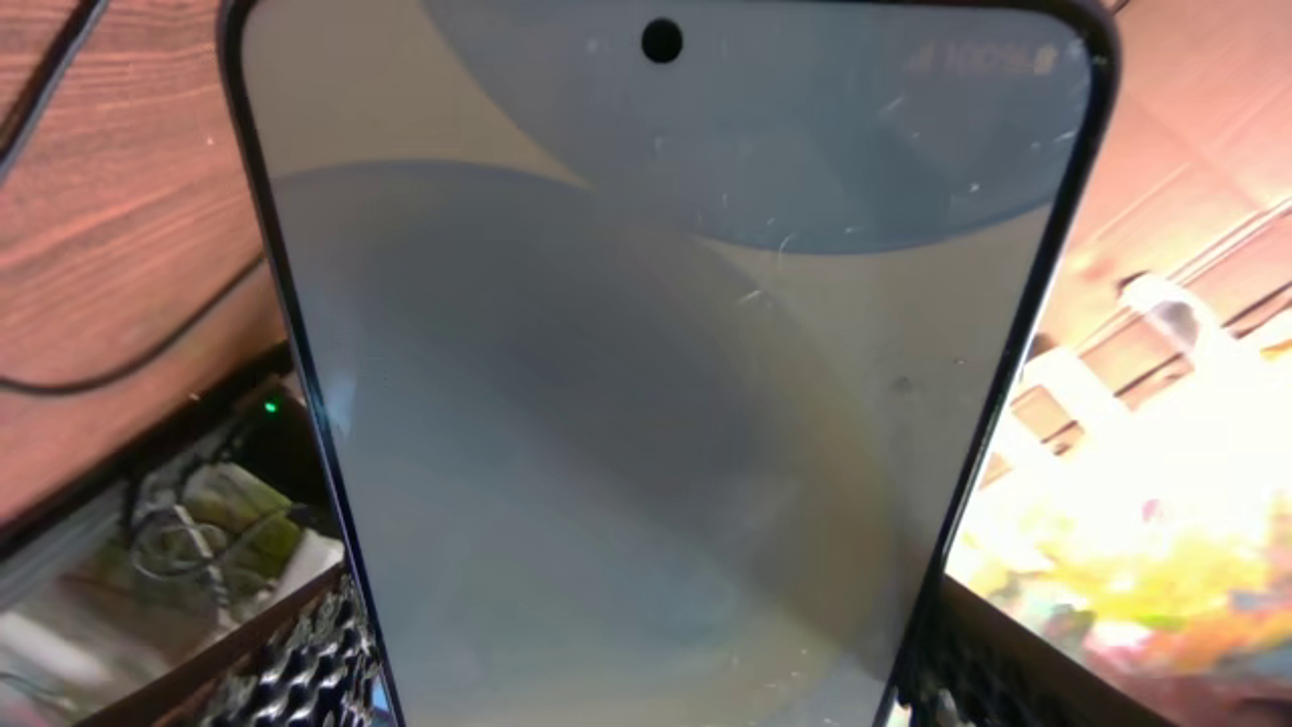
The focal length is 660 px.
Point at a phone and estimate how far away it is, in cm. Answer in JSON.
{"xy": [667, 225], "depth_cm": 6.0}
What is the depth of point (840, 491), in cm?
7.4
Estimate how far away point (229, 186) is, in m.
0.333
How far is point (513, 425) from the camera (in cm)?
7.2
